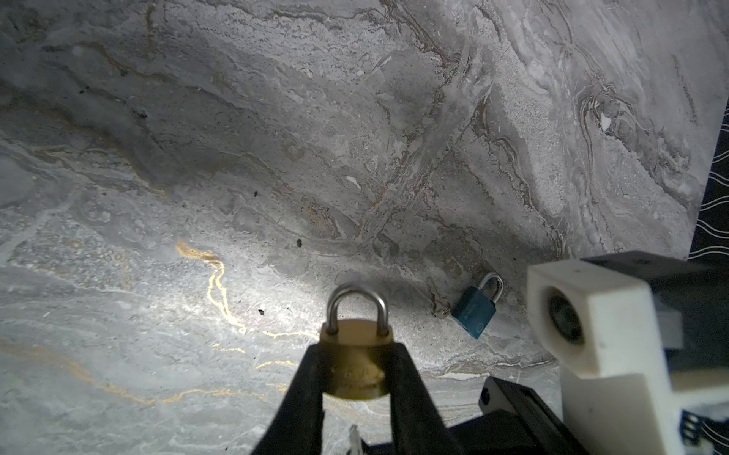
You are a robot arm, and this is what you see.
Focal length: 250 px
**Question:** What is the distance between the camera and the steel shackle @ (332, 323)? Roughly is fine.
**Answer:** Approx. 3 inches.

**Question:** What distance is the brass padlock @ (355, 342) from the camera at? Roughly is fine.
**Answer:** Approx. 3 inches.

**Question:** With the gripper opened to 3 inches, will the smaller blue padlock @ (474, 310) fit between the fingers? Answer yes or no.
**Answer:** Yes.

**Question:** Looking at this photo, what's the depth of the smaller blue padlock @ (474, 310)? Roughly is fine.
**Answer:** Approx. 10 inches.

